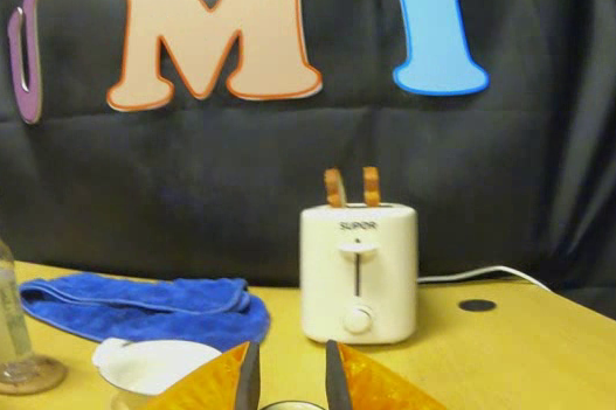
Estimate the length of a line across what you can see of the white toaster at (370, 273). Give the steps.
Physical size ≈ 12.9 cm
Endpoints: (299, 273), (416, 273)
Size in the image = 416 - 299 = 117 px
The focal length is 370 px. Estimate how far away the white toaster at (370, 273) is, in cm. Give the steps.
Distance = focal length · physical size / size in the image = 370 · 12.9 / 117 = 40.8 cm
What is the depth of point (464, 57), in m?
0.570
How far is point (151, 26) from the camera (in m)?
0.593
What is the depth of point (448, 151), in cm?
58.2
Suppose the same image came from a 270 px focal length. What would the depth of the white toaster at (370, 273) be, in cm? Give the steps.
Distance = focal length · physical size / size in the image = 270 · 12.9 / 117 = 29.8 cm
